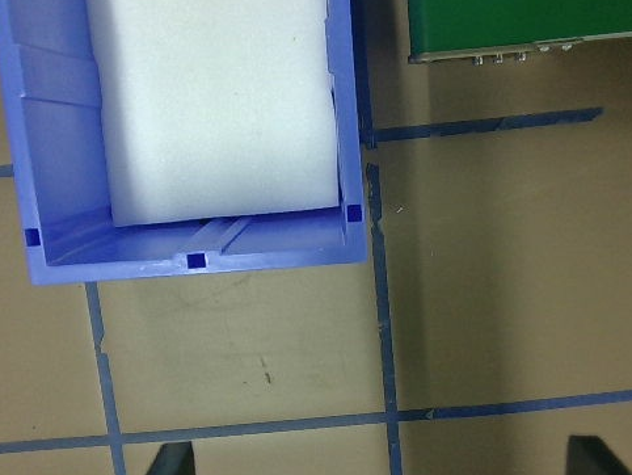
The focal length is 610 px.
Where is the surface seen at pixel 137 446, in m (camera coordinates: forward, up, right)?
(0.520, -0.178, -0.152)

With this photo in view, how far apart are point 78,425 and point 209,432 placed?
0.11 meters

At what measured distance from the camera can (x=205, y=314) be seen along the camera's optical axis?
49.7cm

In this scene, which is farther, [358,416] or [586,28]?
[358,416]

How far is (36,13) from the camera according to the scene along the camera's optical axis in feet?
1.21

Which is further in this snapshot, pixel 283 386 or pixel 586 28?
pixel 283 386

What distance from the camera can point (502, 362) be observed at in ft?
1.61

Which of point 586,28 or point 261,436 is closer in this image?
point 586,28

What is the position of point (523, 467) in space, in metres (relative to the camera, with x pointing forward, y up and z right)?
(0.504, -0.193, 0.174)

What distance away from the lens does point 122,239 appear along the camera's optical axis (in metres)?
0.42

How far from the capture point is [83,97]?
41.1 centimetres

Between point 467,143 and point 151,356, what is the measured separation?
30.7 centimetres

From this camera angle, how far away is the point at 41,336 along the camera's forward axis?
1.666ft

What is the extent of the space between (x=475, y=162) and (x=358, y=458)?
0.864 ft

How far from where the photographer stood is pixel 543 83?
1.483ft

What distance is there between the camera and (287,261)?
34.7 centimetres

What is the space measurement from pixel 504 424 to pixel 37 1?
45.8 cm

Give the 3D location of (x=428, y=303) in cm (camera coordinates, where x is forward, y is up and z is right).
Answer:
(48.4, -5.3, 9.0)

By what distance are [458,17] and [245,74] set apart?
14.7 cm

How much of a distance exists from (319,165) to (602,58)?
227mm

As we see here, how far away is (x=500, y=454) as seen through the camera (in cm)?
50.4
